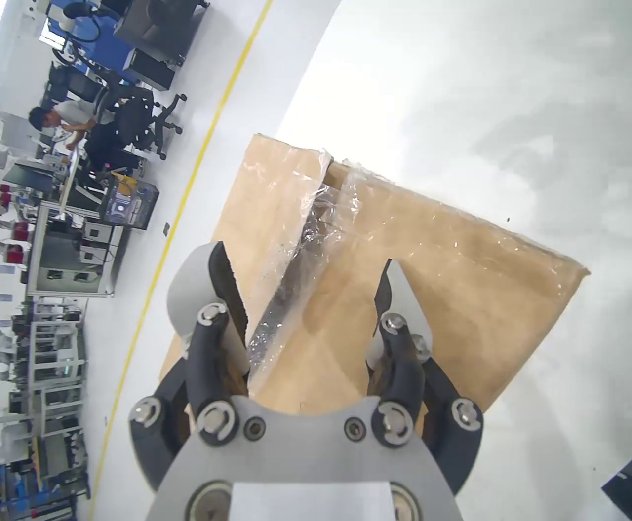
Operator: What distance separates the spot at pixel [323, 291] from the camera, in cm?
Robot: 16 cm.
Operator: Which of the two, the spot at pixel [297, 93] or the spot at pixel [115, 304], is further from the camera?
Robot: The spot at pixel [115, 304].
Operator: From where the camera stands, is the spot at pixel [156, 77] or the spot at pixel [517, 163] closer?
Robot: The spot at pixel [517, 163].
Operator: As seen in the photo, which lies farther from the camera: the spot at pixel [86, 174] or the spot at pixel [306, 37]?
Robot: The spot at pixel [86, 174].
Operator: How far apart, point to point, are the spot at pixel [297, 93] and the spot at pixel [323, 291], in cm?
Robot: 43 cm.
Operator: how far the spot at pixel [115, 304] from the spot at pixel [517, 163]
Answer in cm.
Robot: 375 cm.
